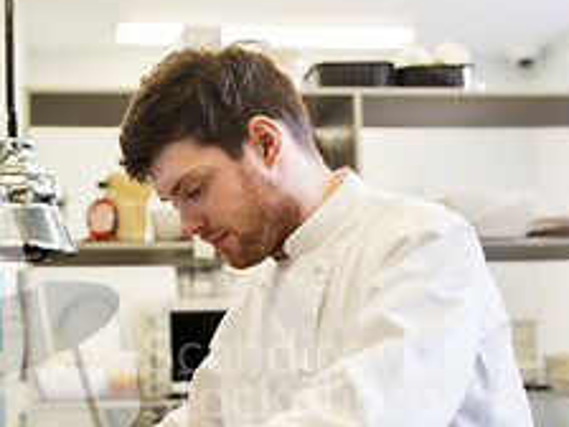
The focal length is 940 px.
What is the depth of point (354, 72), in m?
2.828
